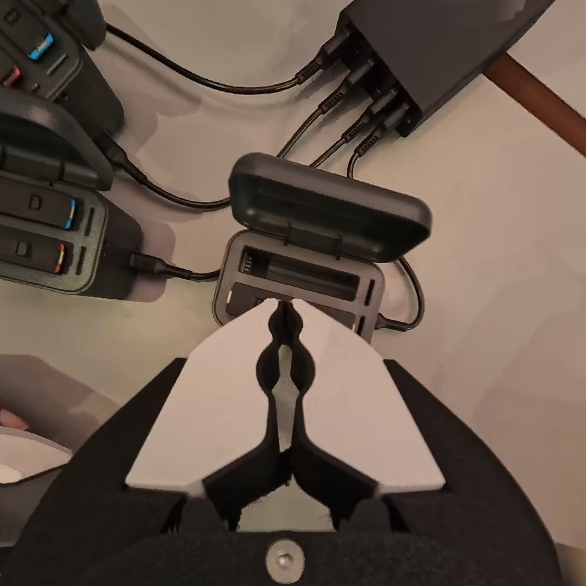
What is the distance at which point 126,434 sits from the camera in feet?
0.228

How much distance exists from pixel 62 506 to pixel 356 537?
0.052 meters

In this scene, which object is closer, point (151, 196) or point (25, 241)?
point (25, 241)

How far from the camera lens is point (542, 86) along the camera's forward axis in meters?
0.228

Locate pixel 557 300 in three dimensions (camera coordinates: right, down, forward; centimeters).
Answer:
(17.0, 0.7, 22.0)

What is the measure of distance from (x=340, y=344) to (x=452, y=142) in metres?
0.181

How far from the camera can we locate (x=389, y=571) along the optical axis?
0.044 metres

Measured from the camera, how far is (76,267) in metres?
0.145

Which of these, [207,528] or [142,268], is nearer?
[207,528]

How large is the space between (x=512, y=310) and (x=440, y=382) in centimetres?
6.5

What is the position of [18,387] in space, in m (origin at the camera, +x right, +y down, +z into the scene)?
(-0.160, 0.056, 0.184)

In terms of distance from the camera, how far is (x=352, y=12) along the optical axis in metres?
0.191

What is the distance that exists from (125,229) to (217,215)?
0.176ft

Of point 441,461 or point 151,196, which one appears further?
point 151,196

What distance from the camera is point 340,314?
0.493 ft

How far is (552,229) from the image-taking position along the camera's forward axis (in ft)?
0.731

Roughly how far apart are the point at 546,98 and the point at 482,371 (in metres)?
0.176

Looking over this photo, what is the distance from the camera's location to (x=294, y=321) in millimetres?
116

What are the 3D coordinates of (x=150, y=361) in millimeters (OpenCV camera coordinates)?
(-86, 42, 193)

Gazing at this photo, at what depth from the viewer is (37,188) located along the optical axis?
0.462ft

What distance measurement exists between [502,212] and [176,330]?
0.216 m

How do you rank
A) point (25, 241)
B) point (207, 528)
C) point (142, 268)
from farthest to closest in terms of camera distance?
point (142, 268), point (25, 241), point (207, 528)

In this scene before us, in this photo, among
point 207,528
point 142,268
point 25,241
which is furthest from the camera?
point 142,268
